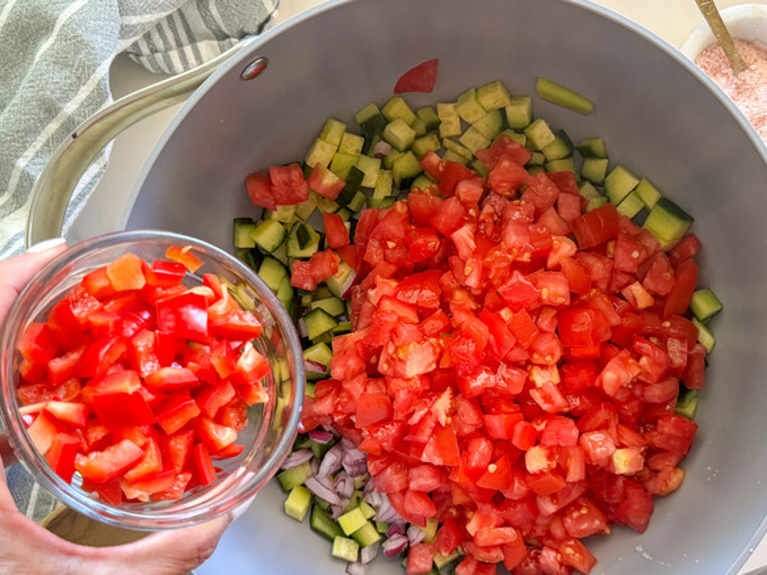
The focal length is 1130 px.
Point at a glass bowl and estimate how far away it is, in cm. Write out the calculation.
Position in the image: (260, 420)
Edges: (24, 289), (279, 462)
Size in pixels = √((279 − 24)² + (462 − 289)²) = 308 px
Real size ≈ 11.3 cm
Distance from the camera = focal length × real size ÷ size in pixels = 1130 × 11.3 ÷ 308 = 41.5 cm
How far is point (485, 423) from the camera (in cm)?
47.0
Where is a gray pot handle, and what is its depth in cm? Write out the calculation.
Position in the image: (99, 138)
Edges: (25, 230), (254, 36)
Size in pixels = √((254 − 25)² + (230 − 36)²) = 300 px
Real size ≈ 11.4 cm
Distance from the camera = focal length × real size ÷ size in pixels = 1130 × 11.4 ÷ 300 = 42.9 cm
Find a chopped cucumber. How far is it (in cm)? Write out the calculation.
Position in the image: (564, 96)
Edges: (537, 84), (592, 110)
Size in pixels = √((592 − 537)² + (110 − 84)²) = 61 px
Real size ≈ 2.6 cm
Distance from the camera = focal length × real size ÷ size in pixels = 1130 × 2.6 ÷ 61 = 48.2 cm
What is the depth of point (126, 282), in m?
0.391
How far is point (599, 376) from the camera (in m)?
0.475
